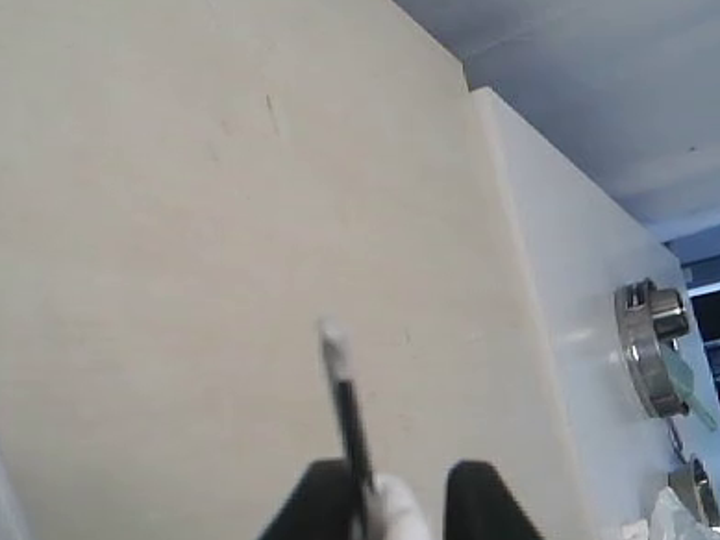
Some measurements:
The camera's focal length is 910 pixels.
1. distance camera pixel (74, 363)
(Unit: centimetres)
around 32.9 cm
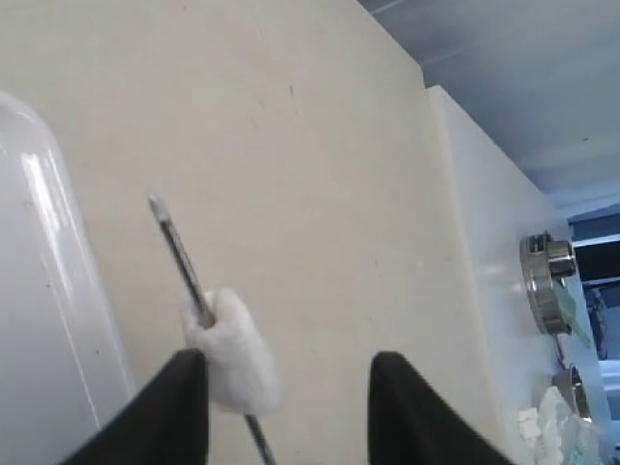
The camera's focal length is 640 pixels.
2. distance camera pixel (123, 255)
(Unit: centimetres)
around 30.7 cm
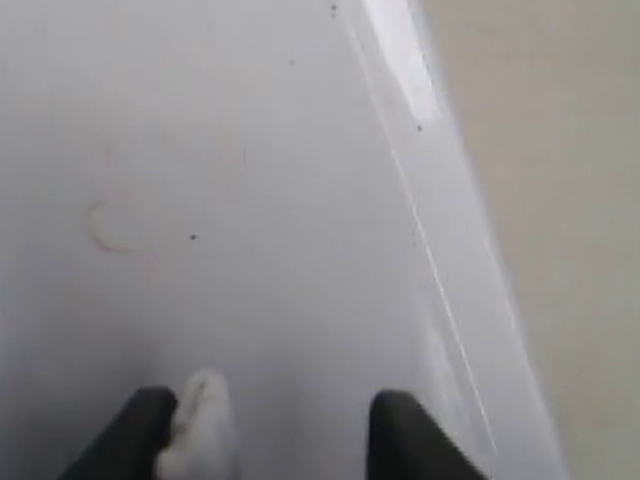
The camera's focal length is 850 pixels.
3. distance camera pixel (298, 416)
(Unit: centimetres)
around 16.8 cm
